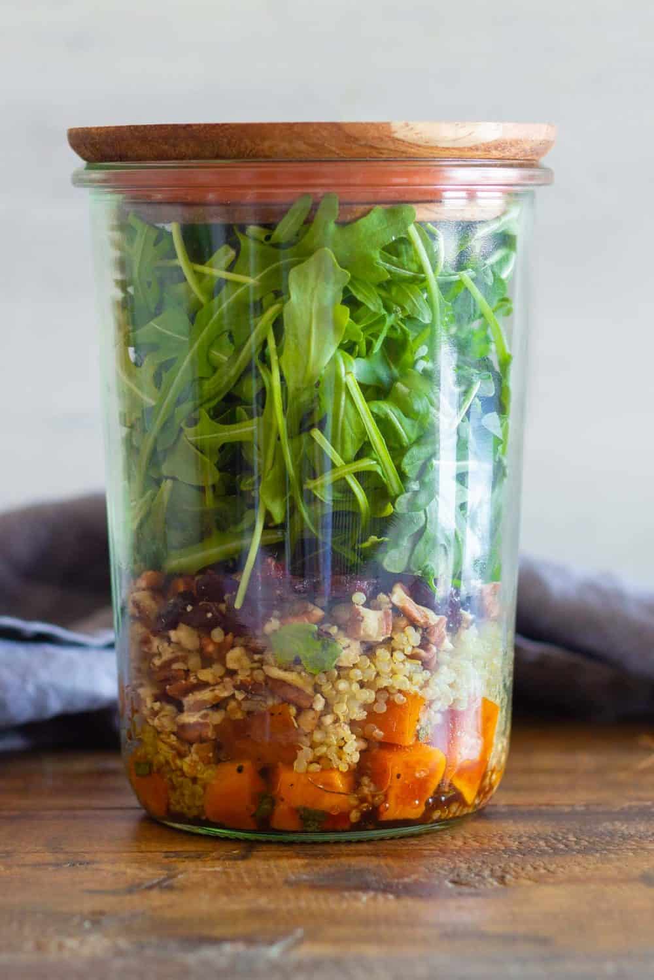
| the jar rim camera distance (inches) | 17.6 |
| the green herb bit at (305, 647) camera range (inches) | 18.0 |
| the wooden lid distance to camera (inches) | 17.3 |
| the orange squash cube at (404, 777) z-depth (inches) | 18.4 |
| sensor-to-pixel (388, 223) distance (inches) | 17.6 |
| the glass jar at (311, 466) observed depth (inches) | 17.9 |
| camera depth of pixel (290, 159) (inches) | 17.4 |
